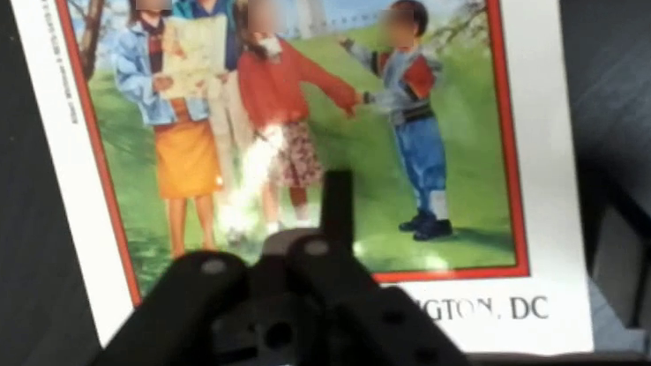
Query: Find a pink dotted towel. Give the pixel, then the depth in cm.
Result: This image doesn't seem to have a pink dotted towel in it.
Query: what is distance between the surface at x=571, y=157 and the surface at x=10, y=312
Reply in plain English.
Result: About 17.2 cm.
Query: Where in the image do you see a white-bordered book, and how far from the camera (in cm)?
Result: x=322, y=90, 16.8 cm
